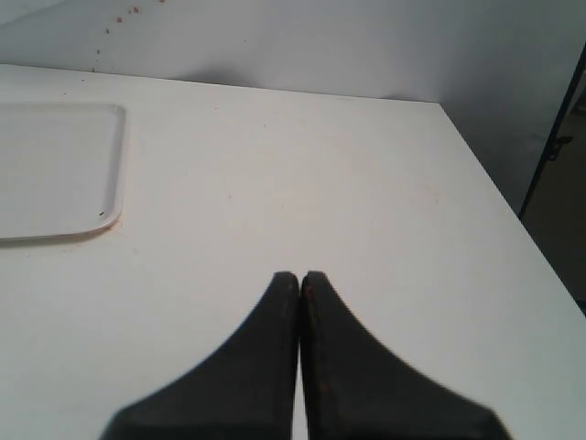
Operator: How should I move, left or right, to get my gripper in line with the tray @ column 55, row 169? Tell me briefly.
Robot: It's left for the tray @ column 55, row 169.
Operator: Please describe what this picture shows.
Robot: The picture shows a largely empty white tabletop with a pale grey tray at the left edge, a grey surface behind it, and the dark fingers of a gripper at the bottom.
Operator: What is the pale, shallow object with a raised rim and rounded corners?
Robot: A tray
